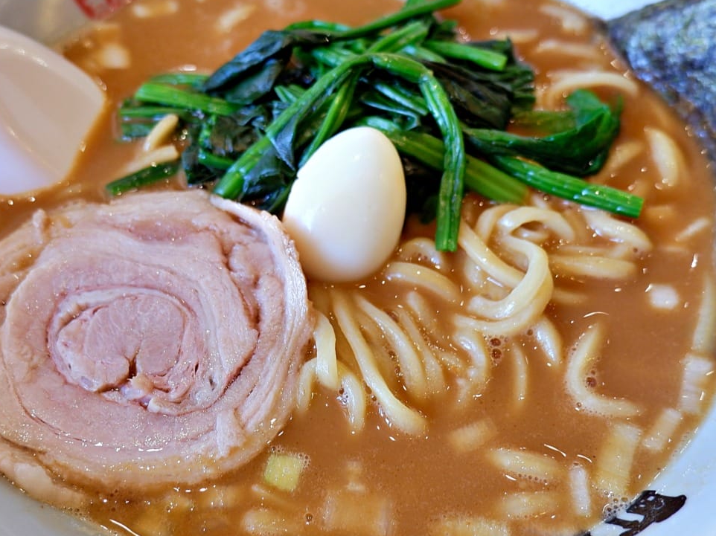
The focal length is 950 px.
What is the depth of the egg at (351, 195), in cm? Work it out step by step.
Edge pixels: (344, 130), (343, 282)
Physical size ≈ 3.2 cm
Apparent size = sqrt((344 - 343)^2 + (282 - 130)^2) = 152 px
Distance from the camera = focal length * physical size / apparent size = 950 * 3.2 / 152 = 20.0 cm
